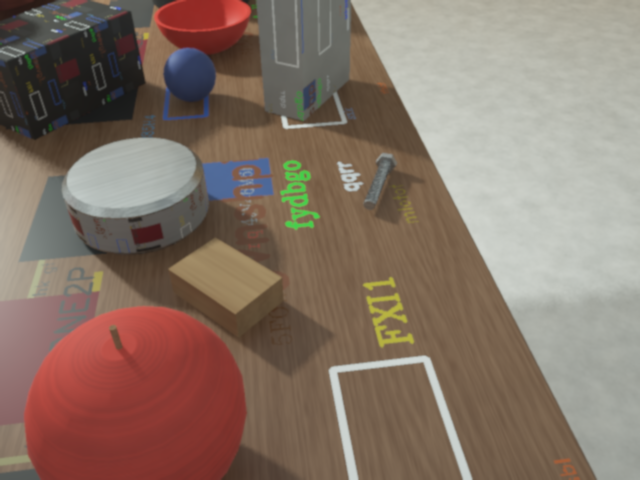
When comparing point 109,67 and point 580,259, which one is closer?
point 109,67

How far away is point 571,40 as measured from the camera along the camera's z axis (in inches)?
94.90

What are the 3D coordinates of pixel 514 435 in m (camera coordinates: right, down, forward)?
(0.086, 0.087, 0.274)

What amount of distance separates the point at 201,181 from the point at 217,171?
0.205 ft

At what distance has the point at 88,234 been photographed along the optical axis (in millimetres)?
364

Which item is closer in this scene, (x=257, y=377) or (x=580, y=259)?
(x=257, y=377)

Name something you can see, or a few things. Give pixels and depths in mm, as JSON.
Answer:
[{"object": "can", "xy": [136, 195], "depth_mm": 358}, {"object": "bolt", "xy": [379, 179], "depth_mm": 412}]

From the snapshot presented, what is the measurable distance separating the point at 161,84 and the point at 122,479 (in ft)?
1.355

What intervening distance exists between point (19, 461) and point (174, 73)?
0.320 metres

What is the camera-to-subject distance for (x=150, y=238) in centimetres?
36.2

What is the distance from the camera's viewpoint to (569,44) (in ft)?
7.812

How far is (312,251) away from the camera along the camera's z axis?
1.219 feet

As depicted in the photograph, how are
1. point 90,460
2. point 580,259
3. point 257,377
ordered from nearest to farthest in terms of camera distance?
point 90,460 → point 257,377 → point 580,259

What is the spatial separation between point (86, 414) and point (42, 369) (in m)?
0.033

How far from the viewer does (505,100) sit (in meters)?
2.038

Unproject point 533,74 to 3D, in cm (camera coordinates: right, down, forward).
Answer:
(75.4, -58.4, 218.4)

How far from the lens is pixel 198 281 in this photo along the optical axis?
0.327 meters

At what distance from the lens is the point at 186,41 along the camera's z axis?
0.565m
